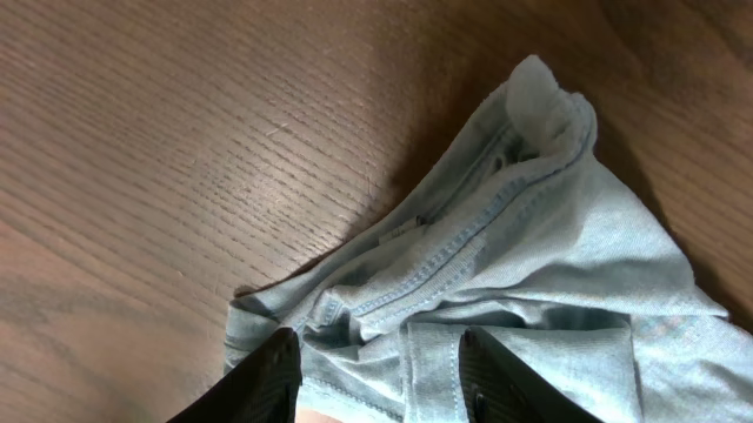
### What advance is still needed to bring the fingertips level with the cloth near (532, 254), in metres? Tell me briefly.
0.037 meters in the pointing direction.

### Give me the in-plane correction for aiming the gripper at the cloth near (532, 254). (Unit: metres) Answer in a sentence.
Shift it 0.051 meters to the right and 0.004 meters up.

